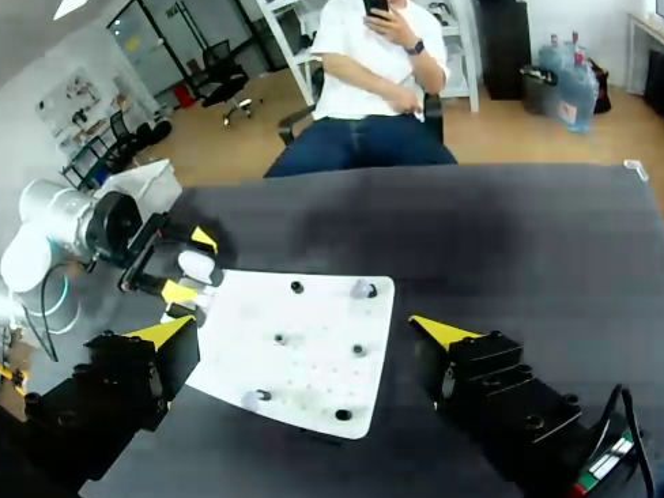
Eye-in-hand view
Query: Is point [128, 8] further back in the scene than point [358, 351]?
Result: yep
Query: Is point [275, 48] further back in the scene than point [313, 404]?
Result: yep
Query: Is point [374, 400] further back in the scene than point [246, 203]?
Result: nope
Query: Can you tell how far point [241, 219] is from the camera in centimetres?
Result: It's about 43.3 centimeters away.
Query: Report the point-to-point distance between point [246, 203] and point [313, 404]. Answer in centimetres.
Result: About 33.1 centimeters.
